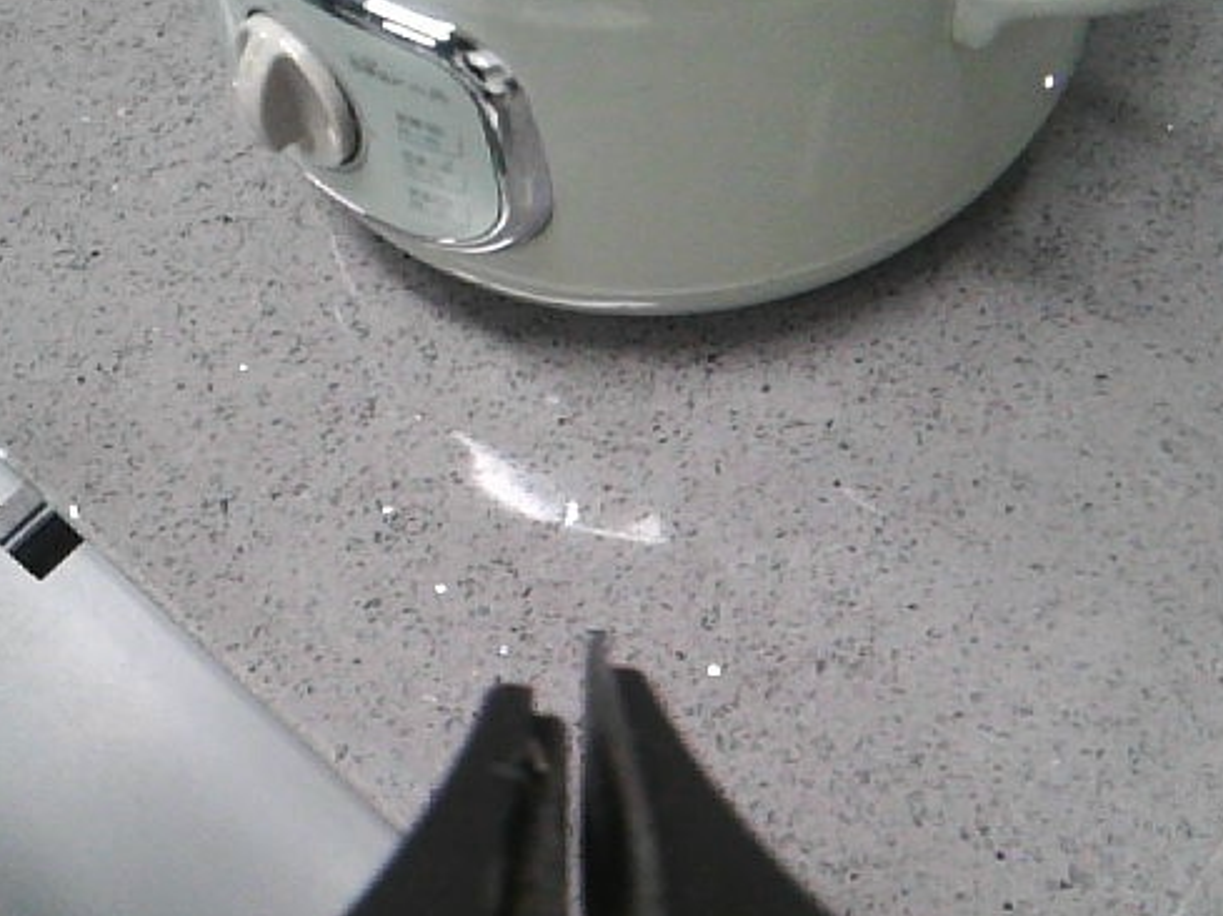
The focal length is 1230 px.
Operator: Quick check: width of the metal knob?
Robot: Around 3.6 centimetres across.
Operator: Estimate the camera's range to the metal knob.
Robot: About 29.3 centimetres.
